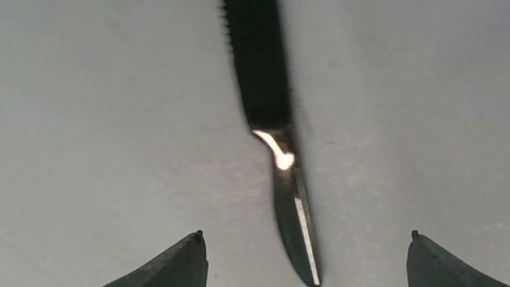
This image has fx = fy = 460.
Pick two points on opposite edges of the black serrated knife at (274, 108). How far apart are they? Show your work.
True size ≈ 1.9 cm
Edges: (245, 113), (291, 106)
Size in the image = √((291 − 245)² + (113 − 106)²) = 47 px
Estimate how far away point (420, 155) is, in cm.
18.2
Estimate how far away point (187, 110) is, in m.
0.182
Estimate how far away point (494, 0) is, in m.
0.138
